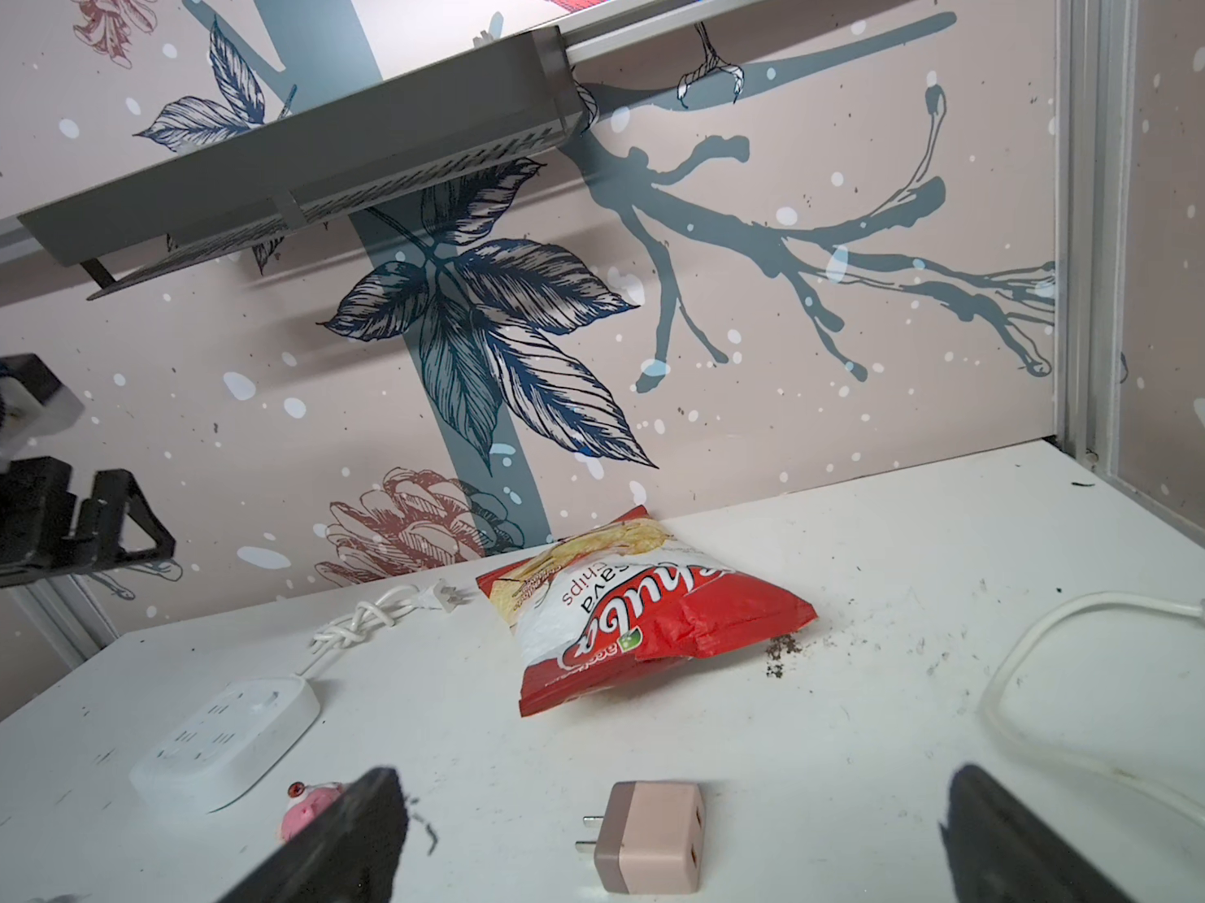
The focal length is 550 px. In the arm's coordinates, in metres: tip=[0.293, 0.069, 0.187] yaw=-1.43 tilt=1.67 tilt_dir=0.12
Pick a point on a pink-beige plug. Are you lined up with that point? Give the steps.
Pink-beige plug: at (647, 844)
Where the gripper would land if lowered straight down: below the image
Error right in the image ≈ -0.047 m
Error up in the image ≈ 0.108 m
Image right, in the arm's axes = (cos(yaw), sin(yaw)) = (cos(-1.43), sin(-1.43)) = (0.140, -0.990)
Image up, in the arm's axes = (-sin(yaw), cos(yaw)) = (0.990, 0.140)
Move = error right × image right + error up × image up = -0.047 × (0.140, -0.990) + 0.108 × (0.990, 0.140) = (0.100, 0.062) m
Target = tip + move = (0.293, 0.069) + (0.100, 0.062) = (0.393, 0.131) m
Distance to move = √(0.100² + 0.062²) = 0.118 m
Lined up (within 0.02 m)? 0.118 ≥ 0.02, so no
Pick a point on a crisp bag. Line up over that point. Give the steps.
Crisp bag: at (620, 604)
Where the gripper would land if lowered straight down: below the image
Error right in the image ≈ -0.061 m
Error up in the image ≈ 0.244 m
Image right, in the arm's axes = (cos(yaw), sin(yaw)) = (cos(-1.43), sin(-1.43)) = (0.140, -0.990)
Image up, in the arm's axes = (-sin(yaw), cos(yaw)) = (0.990, 0.140)
Move = error right × image right + error up × image up = -0.061 × (0.140, -0.990) + 0.244 × (0.990, 0.140) = (0.233, 0.095) m
Target = tip + move = (0.293, 0.069) + (0.233, 0.095) = (0.526, 0.164) m
Distance to move = √(0.233² + 0.095²) = 0.252 m
Lined up to begin with (within 0.02 m)? 0.252 ≥ 0.02, so no
